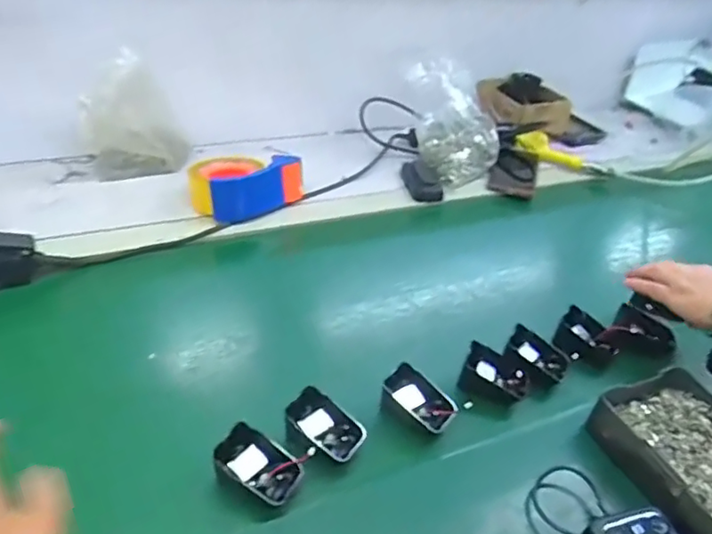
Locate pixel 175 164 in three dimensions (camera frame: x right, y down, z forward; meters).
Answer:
(-0.286, -0.163, 0.924)

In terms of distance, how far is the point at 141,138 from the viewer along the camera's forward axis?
843mm

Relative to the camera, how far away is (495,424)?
1.901 feet

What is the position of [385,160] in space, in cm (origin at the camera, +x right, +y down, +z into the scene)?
(5.2, -18.5, 101.0)

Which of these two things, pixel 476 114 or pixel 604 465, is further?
pixel 476 114

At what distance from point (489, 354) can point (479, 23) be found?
972 millimetres

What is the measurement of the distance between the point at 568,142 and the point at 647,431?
72.4 centimetres

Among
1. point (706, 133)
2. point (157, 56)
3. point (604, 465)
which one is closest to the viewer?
point (604, 465)

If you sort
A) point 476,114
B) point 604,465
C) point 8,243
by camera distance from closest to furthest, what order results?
point 604,465
point 8,243
point 476,114

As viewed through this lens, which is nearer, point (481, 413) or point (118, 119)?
point (481, 413)

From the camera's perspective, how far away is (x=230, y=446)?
47.1 centimetres

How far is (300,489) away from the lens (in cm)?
49.6

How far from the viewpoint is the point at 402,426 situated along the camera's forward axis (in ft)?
1.79

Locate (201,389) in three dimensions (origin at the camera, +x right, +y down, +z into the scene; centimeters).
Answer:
(-28.6, 22.7, 107.7)

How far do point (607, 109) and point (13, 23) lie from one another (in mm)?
1450

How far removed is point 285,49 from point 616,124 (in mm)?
845

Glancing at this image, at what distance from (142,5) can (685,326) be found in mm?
1399

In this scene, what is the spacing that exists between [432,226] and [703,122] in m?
0.65

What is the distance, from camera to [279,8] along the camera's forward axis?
4.845 feet

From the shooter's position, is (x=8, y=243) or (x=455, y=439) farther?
(x=8, y=243)

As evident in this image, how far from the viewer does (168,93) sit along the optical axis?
5.148 feet

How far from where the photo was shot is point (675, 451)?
53.3 centimetres

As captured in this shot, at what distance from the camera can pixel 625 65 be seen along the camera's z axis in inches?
52.35
